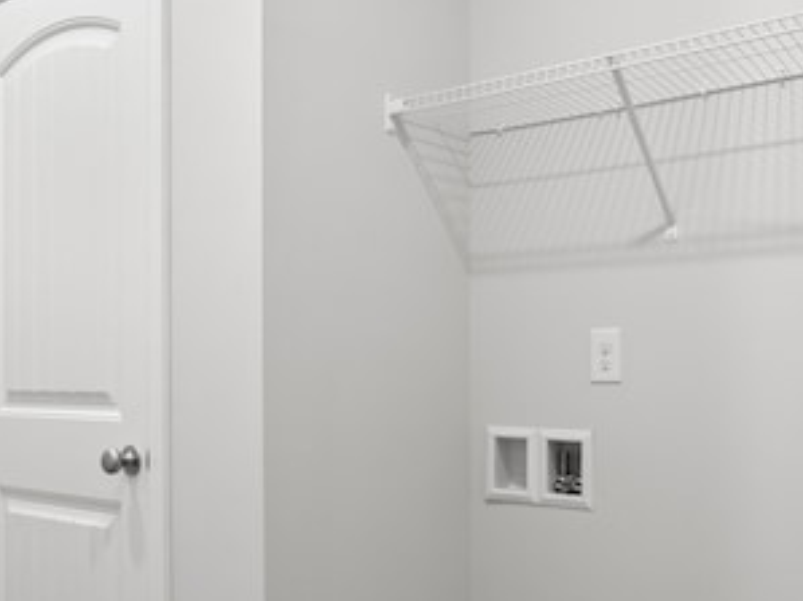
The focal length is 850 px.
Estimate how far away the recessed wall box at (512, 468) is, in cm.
208.0
